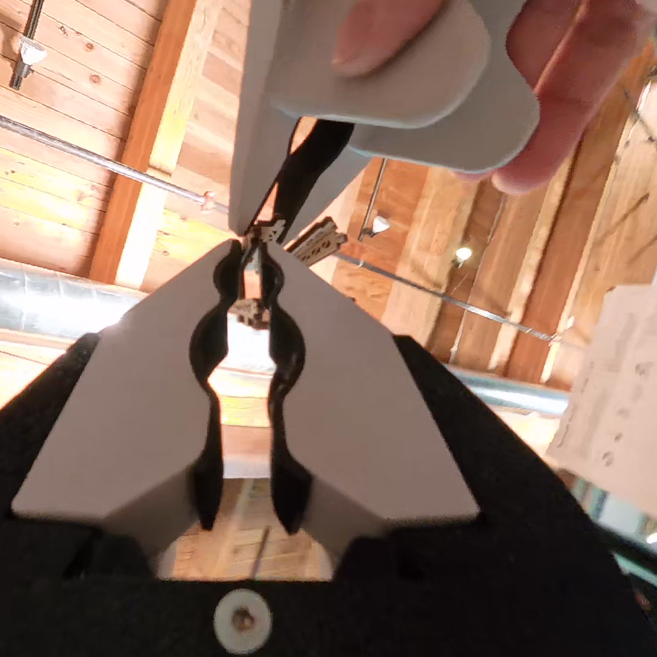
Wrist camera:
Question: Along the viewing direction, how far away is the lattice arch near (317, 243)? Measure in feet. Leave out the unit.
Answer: 0.5

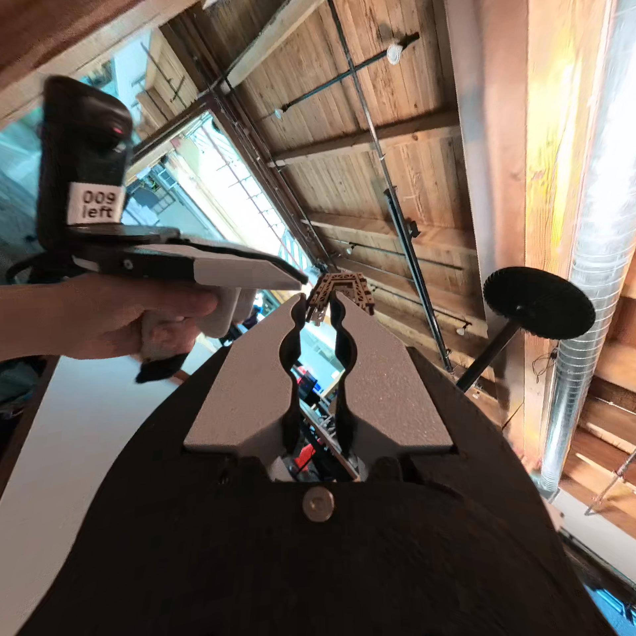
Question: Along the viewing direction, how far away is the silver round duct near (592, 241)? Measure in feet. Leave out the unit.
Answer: 4.9

